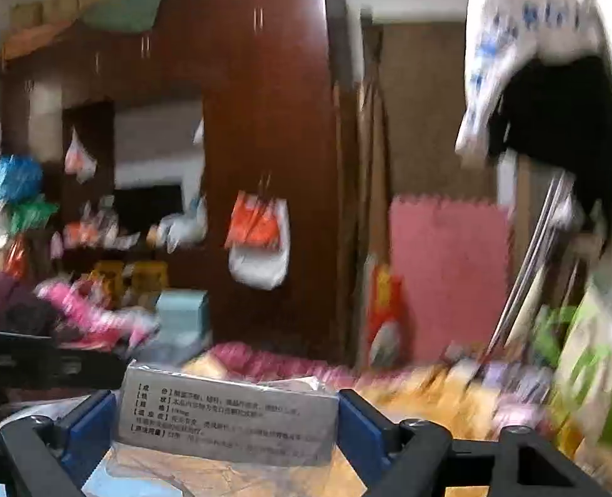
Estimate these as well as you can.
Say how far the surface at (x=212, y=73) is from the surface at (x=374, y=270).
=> Around 145.6 cm, point to point.
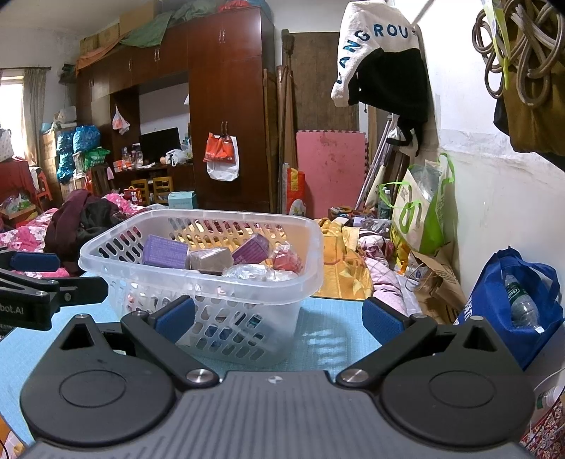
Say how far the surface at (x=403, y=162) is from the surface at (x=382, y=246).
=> Around 66.5 cm, point to point.
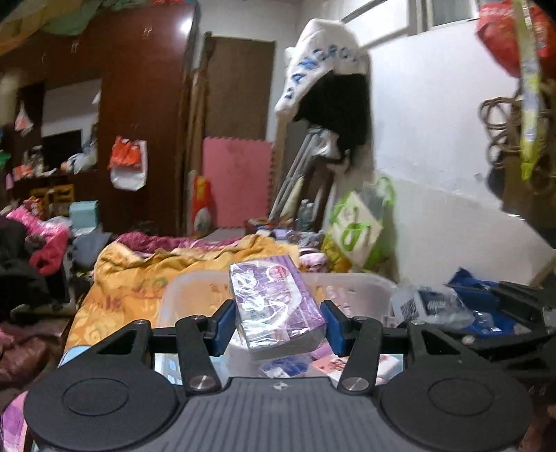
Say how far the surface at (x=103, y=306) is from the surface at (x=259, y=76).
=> Around 258.8 cm, point to point.
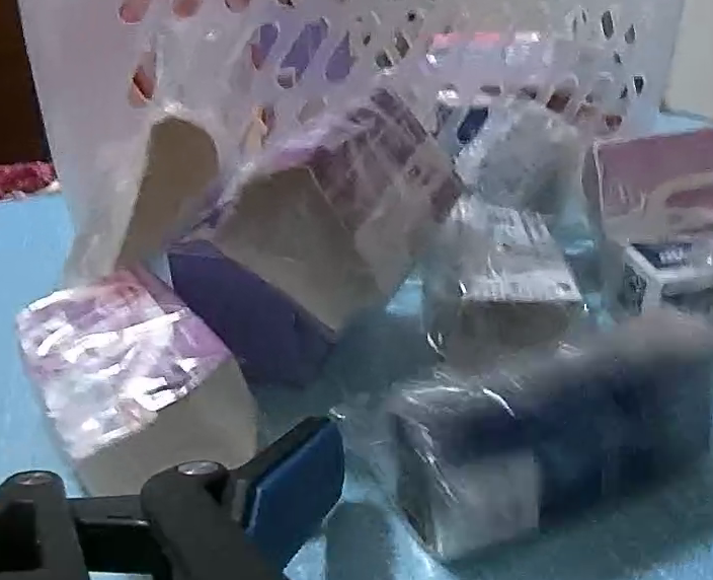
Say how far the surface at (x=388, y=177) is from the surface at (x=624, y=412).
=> Around 8.0 cm, point to point.
